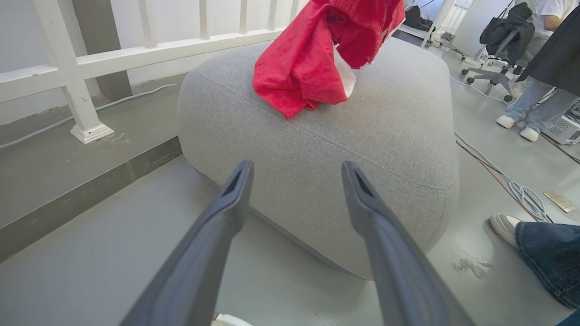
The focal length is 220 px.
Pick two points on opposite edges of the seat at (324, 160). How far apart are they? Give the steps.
Actual size: about 51.8 cm
Edge pixels: (192, 165), (456, 156)
Size in pixels = sqrt((456 - 192)^2 + (165 - 156)^2) = 264 px
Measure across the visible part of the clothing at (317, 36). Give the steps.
Actual size: about 13.5 cm
Edge pixels: (295, 18), (356, 69)
Size in pixels = sqrt((356 - 295)^2 + (69 - 18)^2) = 80 px
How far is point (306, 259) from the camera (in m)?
0.52
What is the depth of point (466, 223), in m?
0.73
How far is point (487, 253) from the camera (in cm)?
65.1
